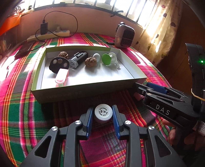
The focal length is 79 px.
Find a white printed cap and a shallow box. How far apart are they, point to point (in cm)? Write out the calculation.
White printed cap: at (103, 112), depth ≈ 10.9 cm
Shallow box: at (82, 89), depth ≈ 11.8 cm
Offset across the image ≈ 4.6 cm
Depth offset = 11.8 - 10.9 = 0.9 cm
Straight-line distance = √(offset across the image² + depth offset²) = √(4.6² + 0.9²) = 4.7 cm
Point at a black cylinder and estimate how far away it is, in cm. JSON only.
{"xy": [79, 58], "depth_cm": 17.8}
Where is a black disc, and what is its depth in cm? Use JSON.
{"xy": [59, 64], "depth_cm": 14.9}
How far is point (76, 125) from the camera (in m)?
0.072
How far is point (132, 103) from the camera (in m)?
0.161
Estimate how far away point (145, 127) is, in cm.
12.8
